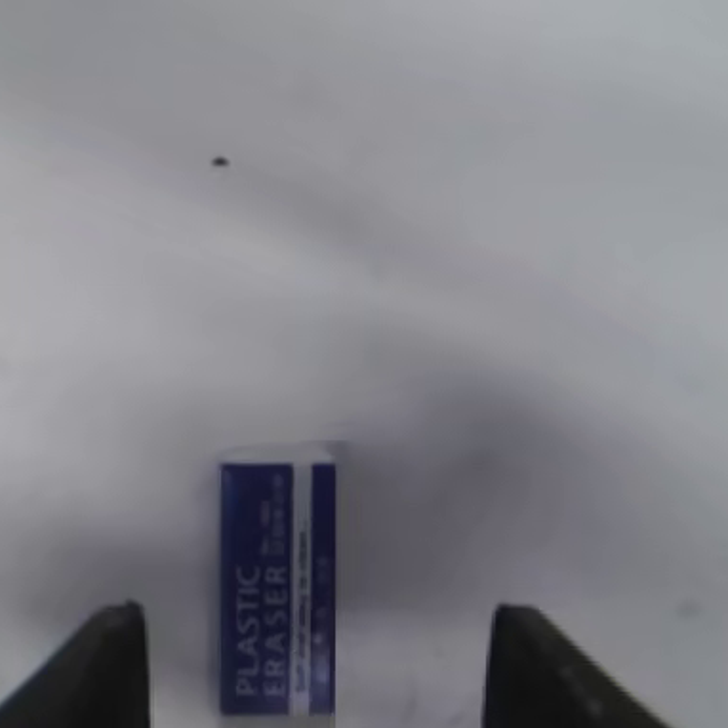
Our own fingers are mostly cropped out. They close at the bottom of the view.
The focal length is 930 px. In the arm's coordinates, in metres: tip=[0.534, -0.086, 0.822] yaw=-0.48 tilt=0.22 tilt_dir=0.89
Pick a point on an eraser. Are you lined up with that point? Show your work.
Eraser: pixel (281, 591)
Going straight down, the gripper lands at: (303, 604)
Gap right in the picture ≈ -0.004 m
Gap up in the picture ≈ 0.003 m
Picture right, in the arm's axes = (cos(yaw), sin(yaw)) = (cos(-0.48), sin(-0.48)) = (0.887, -0.462)
Picture up, in the arm's axes = (-sin(yaw), cos(yaw)) = (0.462, 0.887)
Move = gap right * picture right + gap up * picture up = -0.004 * (0.887, -0.462) + 0.003 * (0.462, 0.887) = (-0.002, 0.005) m
Target = tip + move = (0.534, -0.086) + (-0.002, 0.005) = (0.532, -0.081) m
Length of the move = sqrt((-0.002)^2 + 0.005^2) = 0.005 m
Lined up (within 0.02 m)? 0.005 < 0.02, so yes
